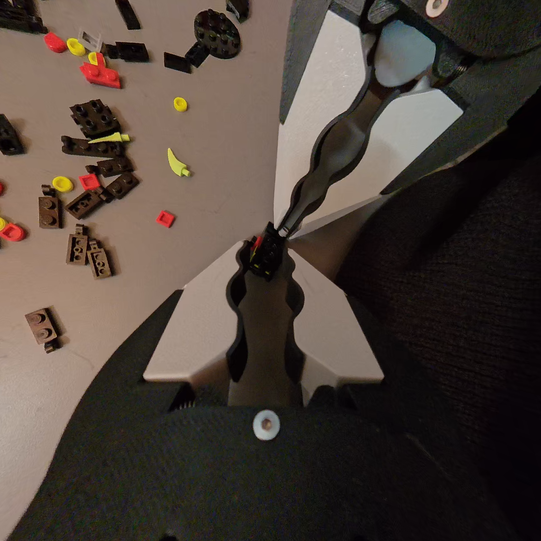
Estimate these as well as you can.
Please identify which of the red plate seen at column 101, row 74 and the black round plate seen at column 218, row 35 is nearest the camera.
The red plate.

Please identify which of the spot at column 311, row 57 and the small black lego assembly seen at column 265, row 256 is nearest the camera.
The spot at column 311, row 57.

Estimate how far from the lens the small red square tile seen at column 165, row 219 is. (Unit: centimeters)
13.9 cm.

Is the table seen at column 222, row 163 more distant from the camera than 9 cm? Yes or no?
Yes.

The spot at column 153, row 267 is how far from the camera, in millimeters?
135 mm.

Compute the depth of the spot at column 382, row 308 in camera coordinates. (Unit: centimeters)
13.9 cm.

